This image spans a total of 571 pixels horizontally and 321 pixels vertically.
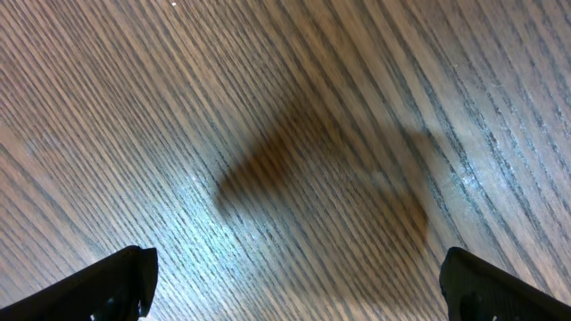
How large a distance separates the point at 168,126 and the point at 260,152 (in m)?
0.040

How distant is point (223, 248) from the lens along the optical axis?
0.412 feet

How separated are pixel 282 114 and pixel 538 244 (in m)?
0.105

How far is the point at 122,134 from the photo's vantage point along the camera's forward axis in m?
0.121

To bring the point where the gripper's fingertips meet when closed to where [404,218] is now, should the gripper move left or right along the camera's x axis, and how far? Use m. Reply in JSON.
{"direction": "right", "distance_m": 0.046}

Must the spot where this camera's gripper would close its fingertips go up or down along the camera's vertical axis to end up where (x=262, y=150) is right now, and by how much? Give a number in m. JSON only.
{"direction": "up", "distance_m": 0.038}

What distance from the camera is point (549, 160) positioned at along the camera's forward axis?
0.320ft

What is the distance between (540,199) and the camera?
10.1cm

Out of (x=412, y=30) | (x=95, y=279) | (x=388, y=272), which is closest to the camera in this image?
(x=95, y=279)

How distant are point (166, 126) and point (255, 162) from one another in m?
0.040

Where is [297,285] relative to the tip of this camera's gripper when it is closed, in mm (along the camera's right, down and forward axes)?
(6, 20, 29)

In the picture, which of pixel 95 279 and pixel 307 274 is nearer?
pixel 95 279

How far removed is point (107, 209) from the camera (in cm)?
13.1

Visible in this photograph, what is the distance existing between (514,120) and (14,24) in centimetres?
19.4

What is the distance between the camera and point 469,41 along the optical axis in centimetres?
9.3

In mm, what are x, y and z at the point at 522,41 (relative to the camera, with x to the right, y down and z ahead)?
(75, -38, 91)

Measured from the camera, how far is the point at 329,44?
100 millimetres

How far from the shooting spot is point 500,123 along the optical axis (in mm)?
97

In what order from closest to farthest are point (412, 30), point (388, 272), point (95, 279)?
1. point (95, 279)
2. point (412, 30)
3. point (388, 272)

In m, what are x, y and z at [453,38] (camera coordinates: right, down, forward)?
(0.055, -0.040, 0.094)

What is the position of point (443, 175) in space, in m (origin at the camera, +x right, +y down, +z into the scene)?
(0.057, 0.005, 0.104)

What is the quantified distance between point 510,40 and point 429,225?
6.7 centimetres

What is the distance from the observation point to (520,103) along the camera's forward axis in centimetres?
9.5

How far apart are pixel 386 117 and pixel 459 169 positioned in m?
0.032

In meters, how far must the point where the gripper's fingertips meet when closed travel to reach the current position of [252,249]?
0.031

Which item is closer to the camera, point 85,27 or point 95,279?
point 95,279

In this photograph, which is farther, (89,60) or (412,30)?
(89,60)
